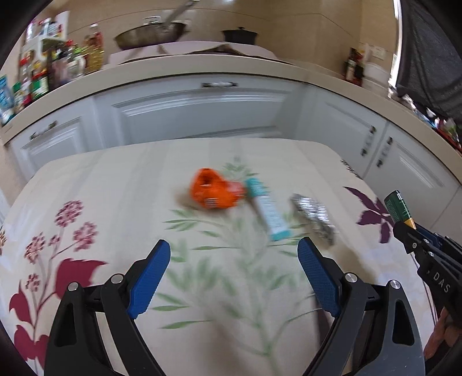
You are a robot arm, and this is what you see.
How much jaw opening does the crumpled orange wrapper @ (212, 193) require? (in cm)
~3.9 cm
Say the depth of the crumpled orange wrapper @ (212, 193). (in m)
~0.185 m
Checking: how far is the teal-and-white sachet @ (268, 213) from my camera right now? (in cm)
~19.8 cm
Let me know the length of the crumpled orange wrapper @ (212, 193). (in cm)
~5.6 cm
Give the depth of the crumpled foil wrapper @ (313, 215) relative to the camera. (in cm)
~19.2 cm
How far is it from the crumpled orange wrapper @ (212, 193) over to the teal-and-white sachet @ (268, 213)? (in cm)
~6.7 cm
